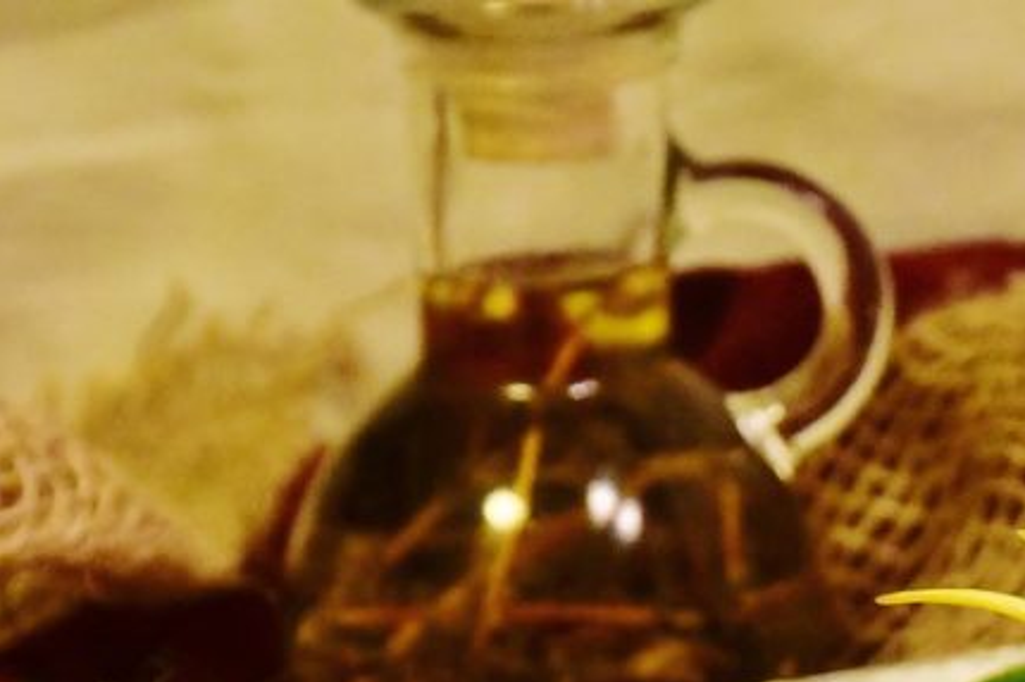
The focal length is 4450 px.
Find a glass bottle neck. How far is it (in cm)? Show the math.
Location: (544, 194)
Edges: (530, 377), (554, 36)
Apparent span = √((554 - 530)² + (377 - 36)²) = 342 px
True span ≈ 4.8 cm
Distance from the camera = focal length × true span / apparent span = 4450 × 4.8 / 342 = 62.5 cm
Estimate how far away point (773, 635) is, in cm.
62.4
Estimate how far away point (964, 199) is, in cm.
82.1
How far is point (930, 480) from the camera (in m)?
0.71
